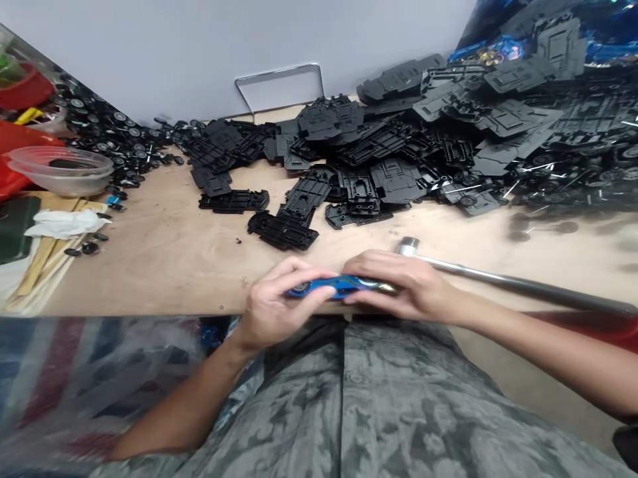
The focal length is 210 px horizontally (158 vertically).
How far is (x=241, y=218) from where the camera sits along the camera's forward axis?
1.138ft

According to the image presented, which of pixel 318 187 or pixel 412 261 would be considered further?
pixel 318 187

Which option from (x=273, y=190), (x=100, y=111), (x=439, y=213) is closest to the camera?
(x=439, y=213)

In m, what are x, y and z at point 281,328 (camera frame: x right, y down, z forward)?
(-0.037, 0.117, 0.202)

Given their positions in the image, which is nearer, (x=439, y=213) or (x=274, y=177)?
(x=439, y=213)

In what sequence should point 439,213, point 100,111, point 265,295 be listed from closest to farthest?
point 265,295 < point 439,213 < point 100,111

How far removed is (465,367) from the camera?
28.7cm

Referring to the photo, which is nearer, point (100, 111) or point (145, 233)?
point (145, 233)

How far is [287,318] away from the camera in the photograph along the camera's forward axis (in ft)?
0.676

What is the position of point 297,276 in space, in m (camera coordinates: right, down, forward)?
(-0.023, 0.053, 0.217)

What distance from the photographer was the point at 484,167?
28.0 cm

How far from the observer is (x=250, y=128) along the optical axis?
40.0 cm

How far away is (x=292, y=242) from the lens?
0.940ft

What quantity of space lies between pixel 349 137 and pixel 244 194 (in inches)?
8.20

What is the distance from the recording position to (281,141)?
33.8cm

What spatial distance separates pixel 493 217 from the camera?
0.972ft

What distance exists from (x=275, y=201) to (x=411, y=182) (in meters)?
0.211

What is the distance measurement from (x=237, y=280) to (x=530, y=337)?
1.126 ft

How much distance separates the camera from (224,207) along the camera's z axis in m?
0.352

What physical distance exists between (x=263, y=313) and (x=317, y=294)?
60 mm

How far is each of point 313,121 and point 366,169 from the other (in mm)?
140

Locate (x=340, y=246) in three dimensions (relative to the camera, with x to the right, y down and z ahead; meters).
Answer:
(0.031, 0.015, 0.306)

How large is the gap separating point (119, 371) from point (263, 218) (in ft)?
4.252
